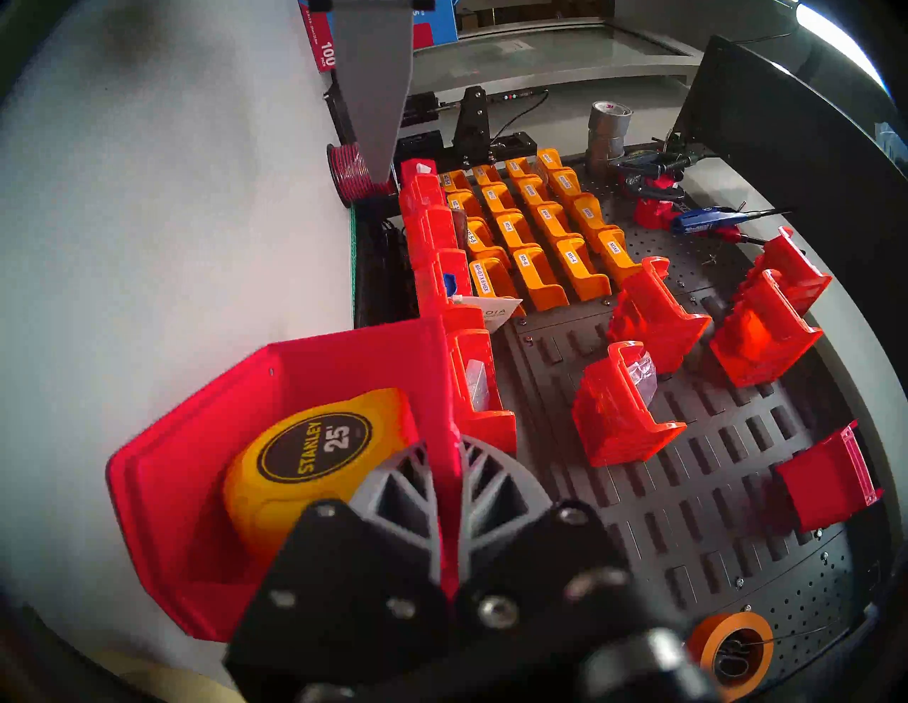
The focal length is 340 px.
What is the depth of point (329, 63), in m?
0.492
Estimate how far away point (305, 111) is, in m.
0.390
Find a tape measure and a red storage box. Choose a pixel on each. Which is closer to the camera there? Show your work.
Tape measure: at (320, 452), depth ≈ 12.1 cm
Red storage box: at (190, 560), depth ≈ 9.3 cm
Compare the depths: 9.3 < 12.1
Closer: red storage box
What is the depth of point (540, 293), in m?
0.537
